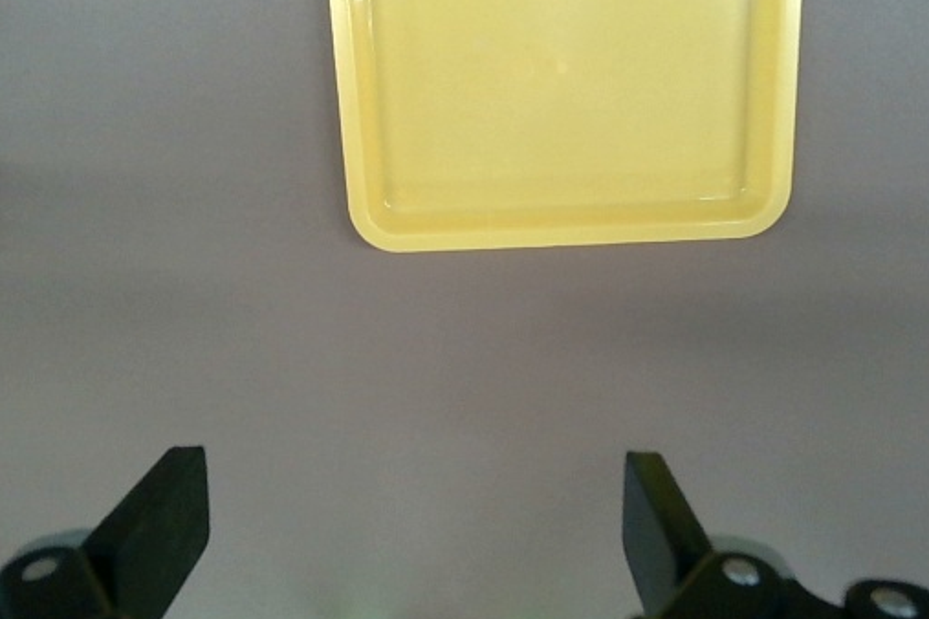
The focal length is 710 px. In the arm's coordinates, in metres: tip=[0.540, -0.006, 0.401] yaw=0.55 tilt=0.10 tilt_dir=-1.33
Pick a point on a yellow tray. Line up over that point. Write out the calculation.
Yellow tray: at (568, 48)
Spot straight below the gripper: (467, 175)
Gap right in the image ~ 0.078 m
Gap up in the image ~ 0.096 m
Image right, in the arm's axes = (cos(yaw), sin(yaw)) = (cos(0.55), sin(0.55)) = (0.853, 0.523)
Image up, in the arm's axes = (-sin(yaw), cos(yaw)) = (-0.523, 0.853)
Move = gap right * image right + gap up * image up = 0.078 * (0.853, 0.523) + 0.096 * (-0.523, 0.853) = (0.016, 0.123) m
New position = tip + move = (0.540, -0.006) + (0.016, 0.123) = (0.556, 0.117) m
Distance to move = sqrt(0.016**2 + 0.123**2) = 0.124 m
Lined up already (within 0.02 m)? 0.124 >= 0.02, so no
